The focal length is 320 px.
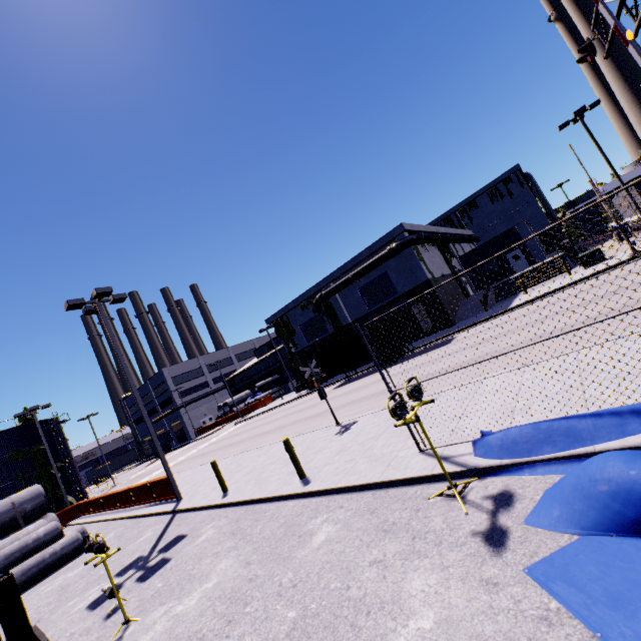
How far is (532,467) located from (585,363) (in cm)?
402

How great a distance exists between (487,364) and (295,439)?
343 inches

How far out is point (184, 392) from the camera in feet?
213

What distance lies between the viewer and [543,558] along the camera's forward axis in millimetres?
3334

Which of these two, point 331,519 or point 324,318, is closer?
point 331,519

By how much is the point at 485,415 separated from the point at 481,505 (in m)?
2.97

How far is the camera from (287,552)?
19.4 ft

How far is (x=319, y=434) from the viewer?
13.3 m

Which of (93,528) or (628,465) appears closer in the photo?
(628,465)

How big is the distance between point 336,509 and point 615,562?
15.5 feet

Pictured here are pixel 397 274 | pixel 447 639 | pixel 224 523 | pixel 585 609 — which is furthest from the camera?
pixel 397 274

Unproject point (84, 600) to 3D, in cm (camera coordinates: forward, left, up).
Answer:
(846, 623, -739)

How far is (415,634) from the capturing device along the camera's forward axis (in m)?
3.26

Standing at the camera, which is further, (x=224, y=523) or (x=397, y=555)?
(x=224, y=523)

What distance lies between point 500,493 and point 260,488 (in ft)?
24.5

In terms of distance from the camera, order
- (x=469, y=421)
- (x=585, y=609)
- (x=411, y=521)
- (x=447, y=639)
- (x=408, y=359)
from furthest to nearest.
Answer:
(x=408, y=359) → (x=469, y=421) → (x=411, y=521) → (x=447, y=639) → (x=585, y=609)

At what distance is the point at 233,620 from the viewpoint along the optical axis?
4.81 meters

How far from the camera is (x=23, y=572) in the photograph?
1243 centimetres

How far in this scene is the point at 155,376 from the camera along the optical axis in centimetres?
6612

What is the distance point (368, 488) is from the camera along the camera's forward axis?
6785 millimetres

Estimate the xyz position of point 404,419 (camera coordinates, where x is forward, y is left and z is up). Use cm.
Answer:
(495, -129, -152)

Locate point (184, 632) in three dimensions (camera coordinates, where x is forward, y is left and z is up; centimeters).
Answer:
(510, 216, -497)

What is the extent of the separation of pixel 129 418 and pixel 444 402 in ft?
281
